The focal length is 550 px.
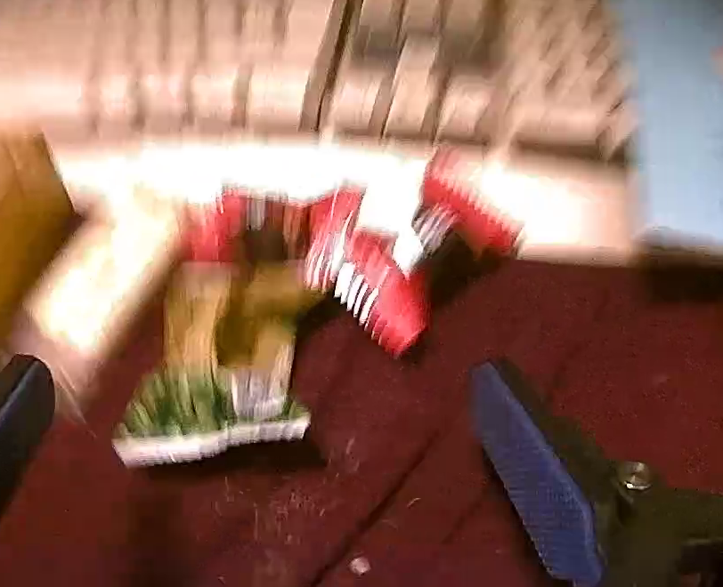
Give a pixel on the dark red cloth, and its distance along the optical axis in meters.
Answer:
[432, 525], 0.133 meters

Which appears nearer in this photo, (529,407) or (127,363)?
(529,407)

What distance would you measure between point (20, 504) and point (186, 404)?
0.236ft

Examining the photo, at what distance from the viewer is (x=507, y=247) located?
171 millimetres

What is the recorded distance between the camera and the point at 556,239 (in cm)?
17.7

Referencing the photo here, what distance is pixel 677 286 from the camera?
16.2 centimetres

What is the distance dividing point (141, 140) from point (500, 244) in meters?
0.144

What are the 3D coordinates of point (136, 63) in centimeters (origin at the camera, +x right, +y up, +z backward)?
(-10.1, 10.4, -21.8)

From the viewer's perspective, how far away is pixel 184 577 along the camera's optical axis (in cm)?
12.8

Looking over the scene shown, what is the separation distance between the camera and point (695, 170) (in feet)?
0.498

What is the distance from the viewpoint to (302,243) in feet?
0.525

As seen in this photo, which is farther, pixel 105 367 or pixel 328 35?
pixel 328 35

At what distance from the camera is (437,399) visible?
152mm

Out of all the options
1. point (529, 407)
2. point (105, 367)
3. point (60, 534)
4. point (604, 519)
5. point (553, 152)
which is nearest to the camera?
point (604, 519)

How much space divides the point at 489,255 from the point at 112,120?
0.162m

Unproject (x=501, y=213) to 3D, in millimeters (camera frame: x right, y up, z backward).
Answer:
(45, 24, -170)

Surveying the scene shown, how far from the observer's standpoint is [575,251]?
0.571ft

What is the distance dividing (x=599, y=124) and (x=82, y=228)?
199 mm
